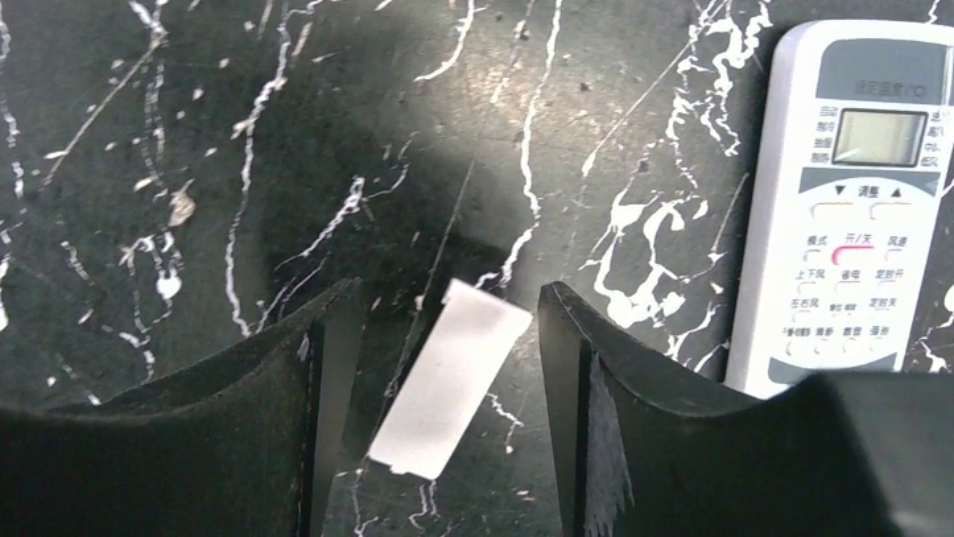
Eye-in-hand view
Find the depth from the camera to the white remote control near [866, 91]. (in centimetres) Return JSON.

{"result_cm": 15.5}

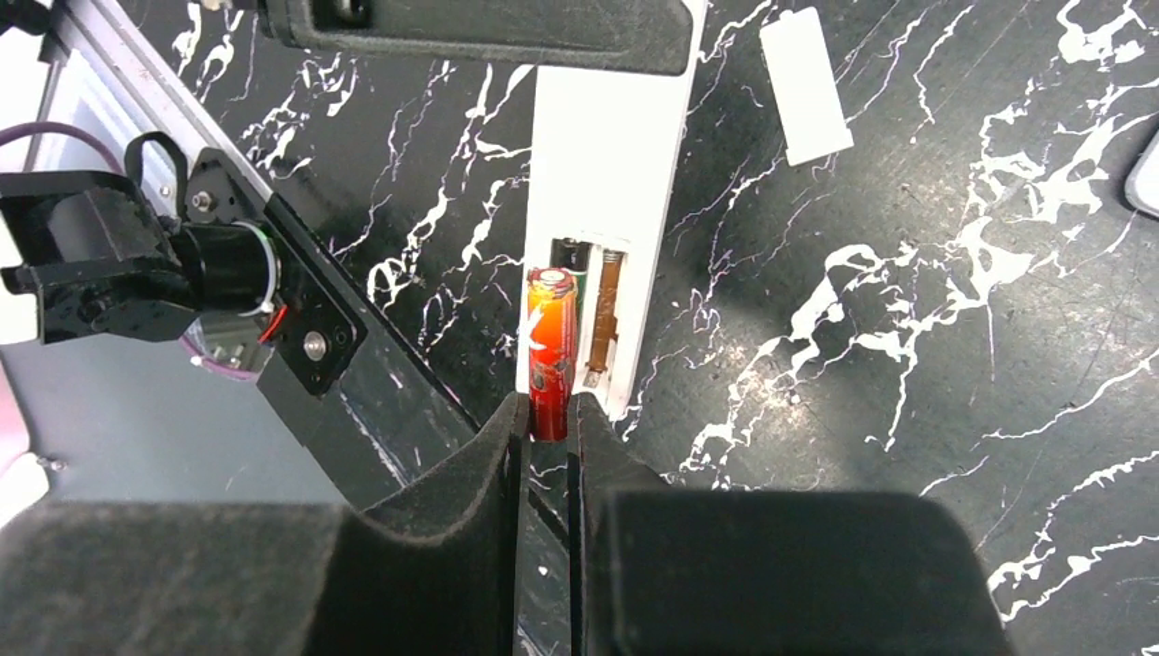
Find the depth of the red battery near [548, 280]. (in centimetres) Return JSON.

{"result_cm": 12.9}

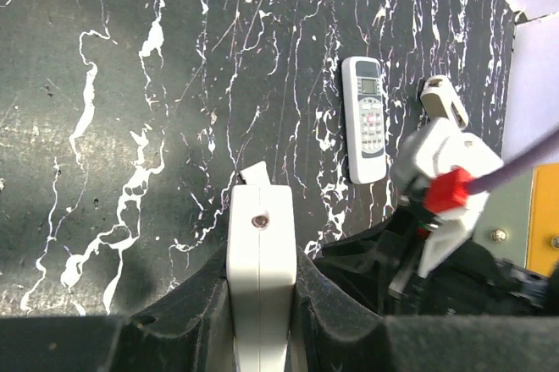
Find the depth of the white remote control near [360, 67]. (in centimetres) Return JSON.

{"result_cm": 38.0}

